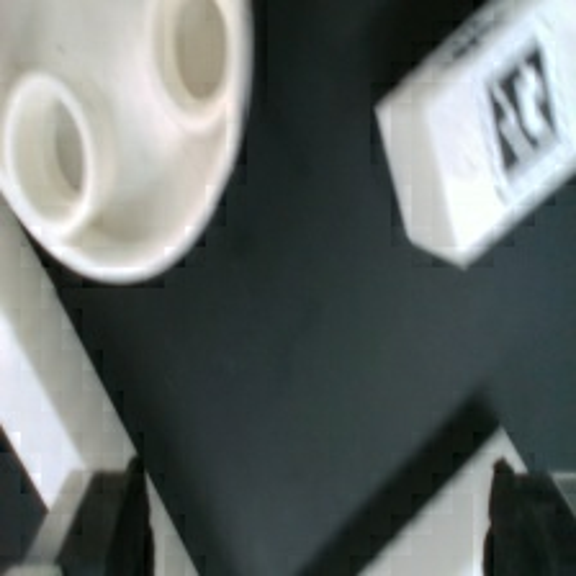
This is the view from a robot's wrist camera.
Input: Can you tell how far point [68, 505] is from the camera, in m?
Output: 0.073 m
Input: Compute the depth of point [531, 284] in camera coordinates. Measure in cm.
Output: 18.9 cm
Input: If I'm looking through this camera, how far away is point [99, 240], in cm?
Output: 16.0 cm
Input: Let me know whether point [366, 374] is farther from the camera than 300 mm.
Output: No
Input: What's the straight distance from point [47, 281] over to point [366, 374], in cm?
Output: 14.7 cm
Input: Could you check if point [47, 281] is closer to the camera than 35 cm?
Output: Yes
